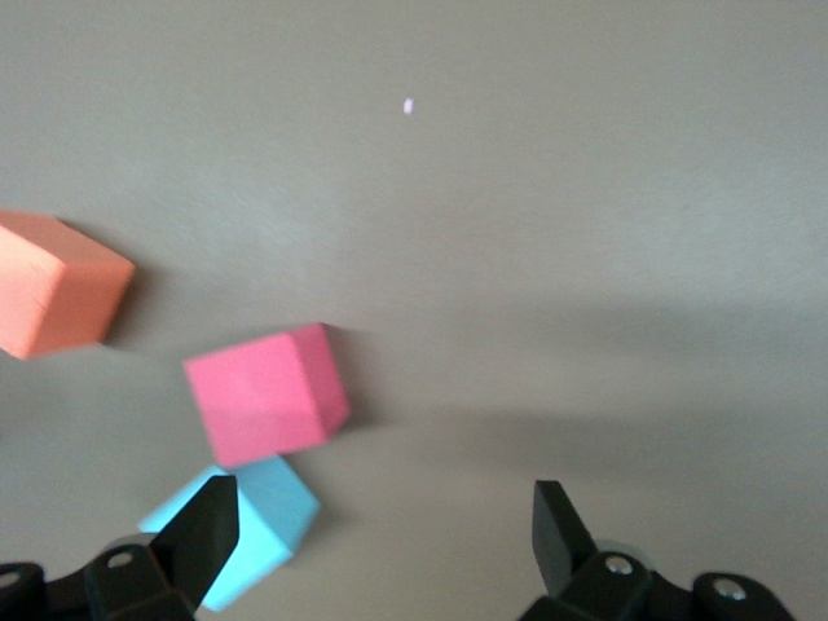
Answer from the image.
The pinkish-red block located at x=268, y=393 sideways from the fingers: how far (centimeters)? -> left 6.7 centimeters
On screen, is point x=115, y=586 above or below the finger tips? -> below
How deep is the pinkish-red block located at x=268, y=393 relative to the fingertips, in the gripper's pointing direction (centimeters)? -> 9.5 centimeters
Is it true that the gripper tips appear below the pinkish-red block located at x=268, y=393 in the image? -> yes
